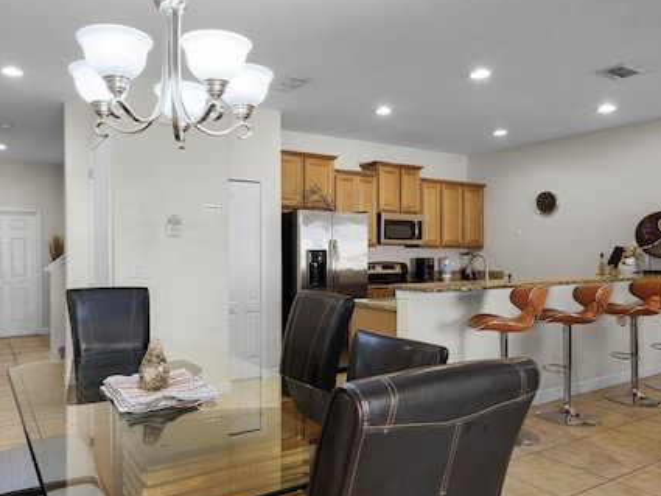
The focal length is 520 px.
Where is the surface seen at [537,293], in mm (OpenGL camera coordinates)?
(1338, -296, -3593)

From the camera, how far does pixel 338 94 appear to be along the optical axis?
4609 millimetres

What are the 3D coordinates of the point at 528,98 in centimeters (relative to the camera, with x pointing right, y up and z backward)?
(178, 137, -500)

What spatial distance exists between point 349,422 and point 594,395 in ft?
15.4

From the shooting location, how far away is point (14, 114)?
484 cm

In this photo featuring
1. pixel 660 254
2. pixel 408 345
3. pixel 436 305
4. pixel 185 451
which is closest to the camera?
pixel 185 451

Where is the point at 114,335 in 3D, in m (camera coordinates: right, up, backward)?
(-1.25, -0.50, -2.89)

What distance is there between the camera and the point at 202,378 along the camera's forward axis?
2.35m

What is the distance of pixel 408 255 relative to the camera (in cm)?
724

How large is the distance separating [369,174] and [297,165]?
1.07 meters

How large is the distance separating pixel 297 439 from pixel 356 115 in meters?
4.25

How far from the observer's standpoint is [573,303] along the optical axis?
4.70 meters

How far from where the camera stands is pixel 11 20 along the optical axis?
289cm

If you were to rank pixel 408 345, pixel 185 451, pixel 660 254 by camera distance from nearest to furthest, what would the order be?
pixel 185 451
pixel 408 345
pixel 660 254

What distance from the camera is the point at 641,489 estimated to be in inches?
116

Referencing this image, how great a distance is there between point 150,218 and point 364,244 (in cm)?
249

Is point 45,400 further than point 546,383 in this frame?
No

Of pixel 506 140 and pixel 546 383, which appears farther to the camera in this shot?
pixel 506 140

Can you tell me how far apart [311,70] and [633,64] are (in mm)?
2399

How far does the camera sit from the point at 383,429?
78cm

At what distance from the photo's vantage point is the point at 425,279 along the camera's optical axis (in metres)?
7.11

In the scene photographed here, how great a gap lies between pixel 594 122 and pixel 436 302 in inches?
140
